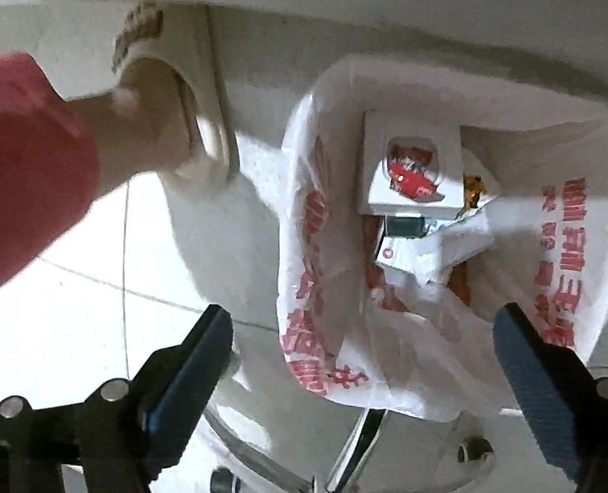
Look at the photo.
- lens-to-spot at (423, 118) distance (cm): 30.1
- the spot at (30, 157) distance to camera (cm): 18.2
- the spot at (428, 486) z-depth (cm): 55.0
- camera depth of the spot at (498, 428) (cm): 50.7
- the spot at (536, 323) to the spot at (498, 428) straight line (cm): 32.1
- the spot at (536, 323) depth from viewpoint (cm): 28.7
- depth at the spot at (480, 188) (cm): 38.2
